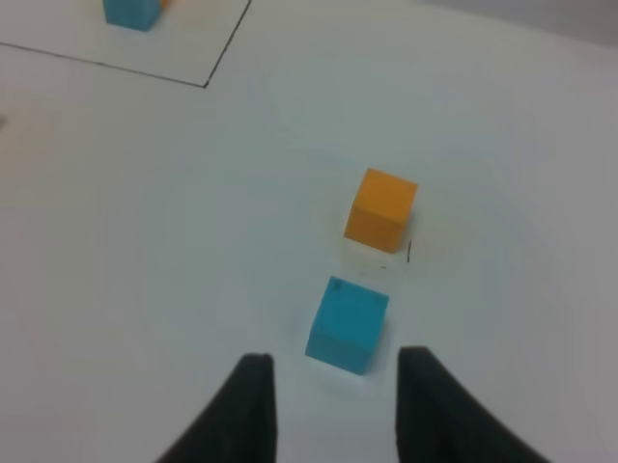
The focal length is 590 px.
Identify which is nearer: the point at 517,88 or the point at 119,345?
the point at 119,345

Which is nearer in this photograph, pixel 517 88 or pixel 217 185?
pixel 217 185

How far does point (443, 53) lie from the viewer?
61.4 centimetres

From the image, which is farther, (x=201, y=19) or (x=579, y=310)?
(x=201, y=19)

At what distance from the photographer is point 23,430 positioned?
33.4cm

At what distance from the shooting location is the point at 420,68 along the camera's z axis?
0.593m

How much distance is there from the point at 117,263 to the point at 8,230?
0.264 ft

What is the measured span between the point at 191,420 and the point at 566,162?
0.393 m

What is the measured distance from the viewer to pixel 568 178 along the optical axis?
0.521m

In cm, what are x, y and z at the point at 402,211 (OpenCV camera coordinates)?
(6.5, -1.5, 41.9)

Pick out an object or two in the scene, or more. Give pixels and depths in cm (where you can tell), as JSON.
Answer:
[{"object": "white counter", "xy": [145, 242], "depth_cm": 42.2}, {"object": "orange cube", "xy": [380, 210], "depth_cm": 41.8}, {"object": "sky-blue cube", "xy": [349, 324], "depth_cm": 36.0}, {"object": "building block template", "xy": [132, 13]}]

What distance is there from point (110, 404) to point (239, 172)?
206 millimetres

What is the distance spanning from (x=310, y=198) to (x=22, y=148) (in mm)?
226

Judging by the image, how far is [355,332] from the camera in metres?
0.358

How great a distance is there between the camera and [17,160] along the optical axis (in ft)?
1.483

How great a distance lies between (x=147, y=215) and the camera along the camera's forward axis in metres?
0.437

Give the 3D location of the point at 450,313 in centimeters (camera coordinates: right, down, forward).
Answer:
(9.9, 5.8, 41.9)

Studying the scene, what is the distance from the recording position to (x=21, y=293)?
38.5 cm
